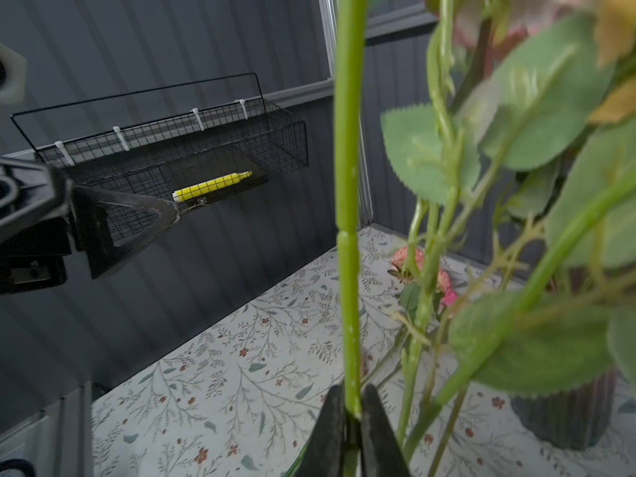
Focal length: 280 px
Operator: Find the left/right offset of the purple vase relative to the tips of the gripper.
A) 226 mm to the left
B) 226 mm to the right
Robot: B
Operator: How far in front of the end effector tip, along its axis, is the purple vase?
A) 81 mm
B) 127 mm
Robot: B
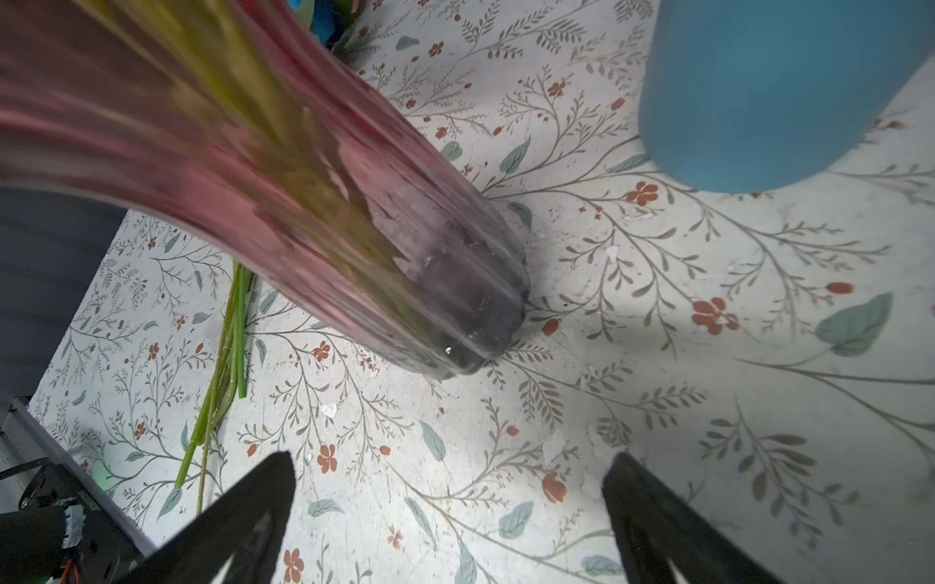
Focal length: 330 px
Operator: Find the left/right offset of the vase at <183, 110> relative to the tips of the gripper.
A) 62 mm to the left
B) 62 mm to the right
Robot: A
Operator: How far in front of the end effector tip, along its axis, is the vase at <183, 110>?
Robot: 20 mm
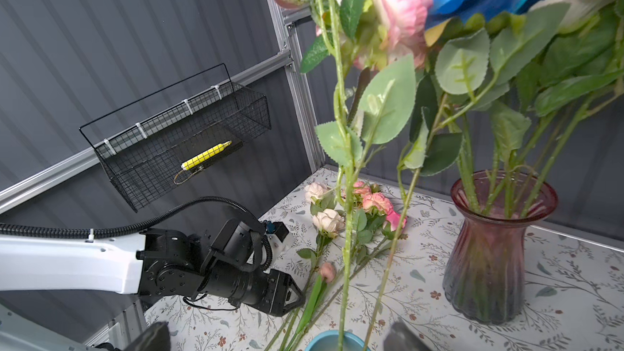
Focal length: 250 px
Operator: Find the left/right offset of the vase at <484, 275> relative to the tips of the gripper.
A) 278 mm to the right
B) 278 mm to the left
Robot: A
Operator: How far in front of the end effector tip, along its axis, is the vase at <484, 275>?
A) 196 mm
B) 97 mm
C) 48 mm
Robot: A
